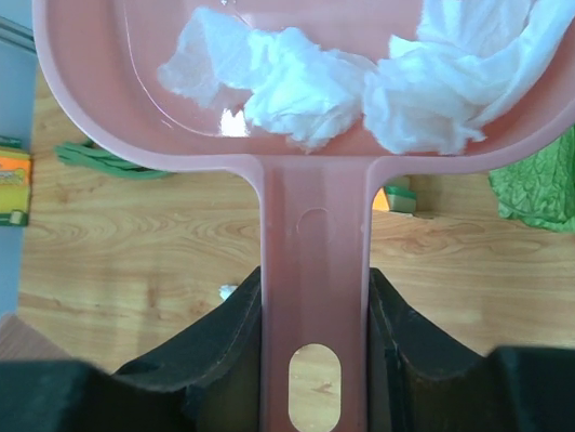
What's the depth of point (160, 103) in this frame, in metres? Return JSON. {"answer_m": 0.138}
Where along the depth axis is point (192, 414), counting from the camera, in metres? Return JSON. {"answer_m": 0.061}
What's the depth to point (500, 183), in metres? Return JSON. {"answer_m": 0.359}
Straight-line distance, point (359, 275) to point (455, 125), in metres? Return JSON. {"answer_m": 0.054}
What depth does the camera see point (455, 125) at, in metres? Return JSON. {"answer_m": 0.130}
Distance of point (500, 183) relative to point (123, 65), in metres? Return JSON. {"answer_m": 0.314}
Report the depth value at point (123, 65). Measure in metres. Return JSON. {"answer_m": 0.133}
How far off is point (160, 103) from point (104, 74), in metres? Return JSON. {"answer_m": 0.017}
